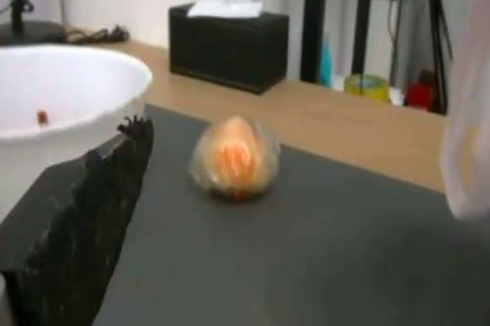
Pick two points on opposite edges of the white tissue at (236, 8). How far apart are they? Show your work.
Real size ≈ 13.0 cm
Endpoints: (190, 8), (262, 9)
Size in the image = √((262 - 190)² + (9 - 8)²) = 72 px
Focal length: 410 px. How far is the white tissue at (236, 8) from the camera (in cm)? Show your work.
Depth = focal length · real size / size in the image = 410 · 13.0 / 72 = 74.0 cm
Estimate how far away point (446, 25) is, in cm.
266.5
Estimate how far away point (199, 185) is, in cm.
46.7
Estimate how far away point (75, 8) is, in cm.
102.4
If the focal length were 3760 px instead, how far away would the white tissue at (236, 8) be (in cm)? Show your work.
Depth = focal length · real size / size in the image = 3760 · 13.0 / 72 = 678.9 cm
